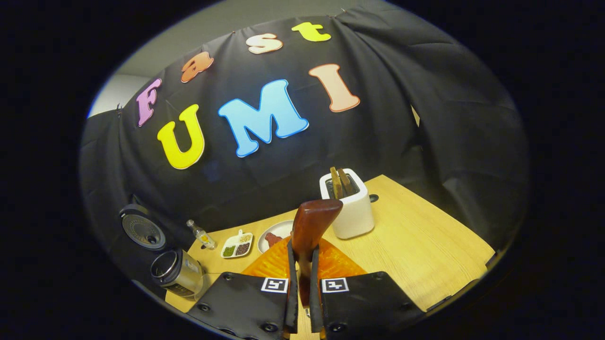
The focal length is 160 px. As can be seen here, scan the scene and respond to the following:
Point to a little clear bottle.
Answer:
[201,234]

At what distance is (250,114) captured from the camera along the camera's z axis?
644 mm

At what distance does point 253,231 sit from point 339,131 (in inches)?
27.30

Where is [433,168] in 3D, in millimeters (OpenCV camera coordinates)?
(687, -29, 583)

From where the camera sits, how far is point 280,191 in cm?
76.5

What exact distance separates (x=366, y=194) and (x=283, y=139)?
0.486 meters

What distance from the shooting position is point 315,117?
2.230ft

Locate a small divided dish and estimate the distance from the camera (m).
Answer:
(237, 245), 0.553 m

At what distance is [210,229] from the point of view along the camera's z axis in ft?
2.553

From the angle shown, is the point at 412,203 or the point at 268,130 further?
the point at 268,130

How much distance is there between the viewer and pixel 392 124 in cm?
68.0

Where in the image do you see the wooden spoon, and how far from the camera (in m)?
(309, 231), 0.094 m

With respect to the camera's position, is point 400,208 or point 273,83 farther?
point 273,83

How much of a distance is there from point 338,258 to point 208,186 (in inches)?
32.20

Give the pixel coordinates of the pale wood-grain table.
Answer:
[425, 245]

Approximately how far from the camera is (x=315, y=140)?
709mm

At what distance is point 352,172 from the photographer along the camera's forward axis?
0.483 metres

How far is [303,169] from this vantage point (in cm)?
74.4

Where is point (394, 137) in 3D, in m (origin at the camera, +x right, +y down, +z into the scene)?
(0.504, -0.225, 0.704)

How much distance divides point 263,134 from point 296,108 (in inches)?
8.18

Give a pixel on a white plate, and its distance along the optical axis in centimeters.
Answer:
(281,228), 59.0 centimeters

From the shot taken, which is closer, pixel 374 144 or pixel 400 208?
pixel 400 208
